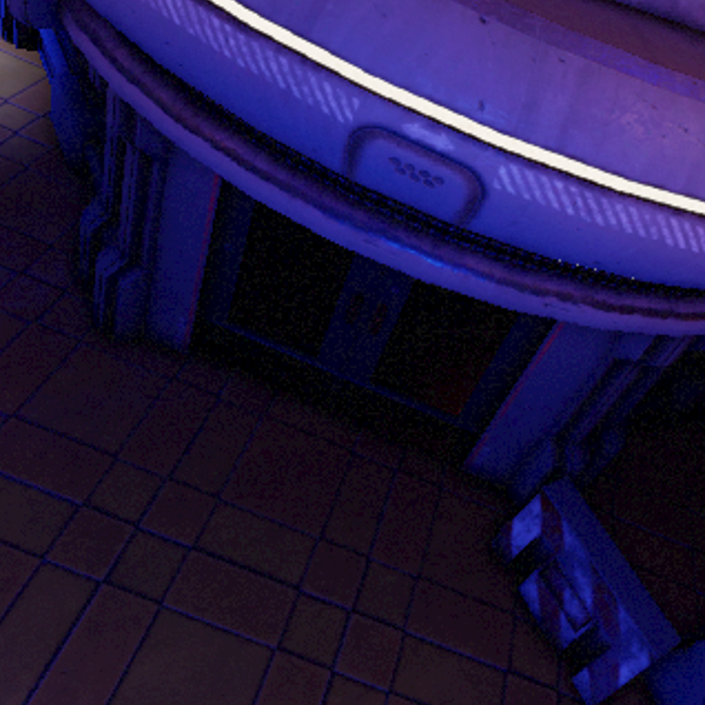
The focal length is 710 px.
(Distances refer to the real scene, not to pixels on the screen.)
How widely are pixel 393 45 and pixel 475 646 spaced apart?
16.1ft

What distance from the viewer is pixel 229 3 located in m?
3.03

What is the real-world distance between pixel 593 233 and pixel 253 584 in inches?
159

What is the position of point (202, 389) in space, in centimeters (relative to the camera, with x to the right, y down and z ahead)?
(-130, 26, 692)

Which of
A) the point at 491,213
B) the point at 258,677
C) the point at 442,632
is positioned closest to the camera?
the point at 491,213

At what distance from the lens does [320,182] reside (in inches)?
154

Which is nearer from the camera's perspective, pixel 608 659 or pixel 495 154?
pixel 495 154

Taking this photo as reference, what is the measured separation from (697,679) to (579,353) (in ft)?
8.62

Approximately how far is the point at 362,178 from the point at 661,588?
17.6ft

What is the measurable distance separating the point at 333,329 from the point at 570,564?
278 centimetres

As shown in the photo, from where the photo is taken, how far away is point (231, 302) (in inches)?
258

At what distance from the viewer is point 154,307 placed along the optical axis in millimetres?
6772

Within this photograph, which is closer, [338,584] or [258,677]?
[258,677]

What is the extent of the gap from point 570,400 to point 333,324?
214 cm

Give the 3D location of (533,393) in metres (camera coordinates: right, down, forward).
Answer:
(1.57, 0.32, 6.02)

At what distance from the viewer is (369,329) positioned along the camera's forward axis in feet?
20.3

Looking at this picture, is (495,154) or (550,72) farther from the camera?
(495,154)

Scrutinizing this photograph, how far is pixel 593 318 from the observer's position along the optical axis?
402 cm

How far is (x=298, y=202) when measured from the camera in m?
3.92

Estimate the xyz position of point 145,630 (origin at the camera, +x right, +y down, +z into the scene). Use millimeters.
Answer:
(-1359, 1846, 5605)

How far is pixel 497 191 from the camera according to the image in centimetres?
304

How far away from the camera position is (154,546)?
597cm

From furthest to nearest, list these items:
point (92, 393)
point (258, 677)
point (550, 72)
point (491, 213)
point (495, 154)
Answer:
point (92, 393), point (258, 677), point (491, 213), point (495, 154), point (550, 72)
